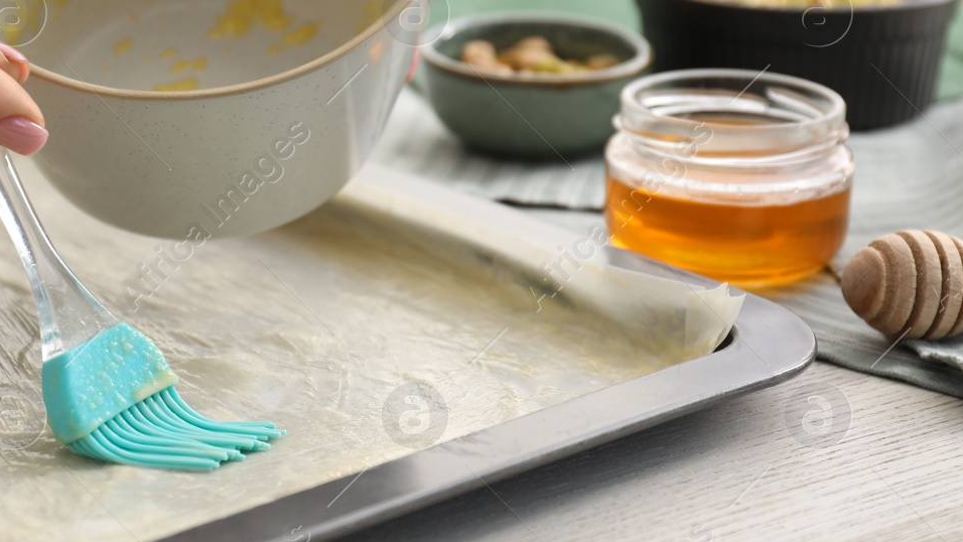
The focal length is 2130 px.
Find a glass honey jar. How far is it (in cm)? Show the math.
Position in the image: (729, 172)
Edge pixels: (606, 156), (851, 192)
Size in pixels = √((851 − 606)² + (192 − 156)²) = 248 px
Physical size ≈ 7.4 cm
Depth = focal length × physical size / size in pixels = 2130 × 7.4 / 248 = 63.6 cm
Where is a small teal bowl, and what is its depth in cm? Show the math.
Position in the image: (531, 96)
Edge pixels: (421, 91), (650, 64)
Size in pixels = √((650 − 421)² + (91 − 64)²) = 231 px
Physical size ≈ 7.9 cm
Depth = focal length × physical size / size in pixels = 2130 × 7.9 / 231 = 72.8 cm
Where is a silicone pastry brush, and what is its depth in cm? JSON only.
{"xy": [77, 325], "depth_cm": 55.8}
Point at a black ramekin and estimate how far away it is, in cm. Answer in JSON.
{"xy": [800, 31], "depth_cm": 73.2}
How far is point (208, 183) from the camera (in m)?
0.545
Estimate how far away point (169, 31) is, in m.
0.649
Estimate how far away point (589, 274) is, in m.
0.593
